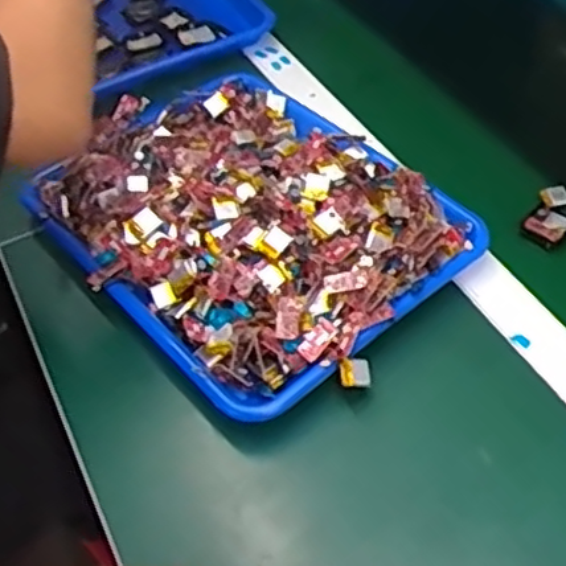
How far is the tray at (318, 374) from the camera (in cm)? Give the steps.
Opposite edges: (54, 165), (292, 407)
Physical span ~ 27.5 cm
Apparent span = sqrt((292 - 54)**2 + (407 - 165)**2) = 339 px
Focal length ~ 810 px
Depth = focal length * physical span / apparent span = 810 * 27.5 / 339 = 65.7 cm
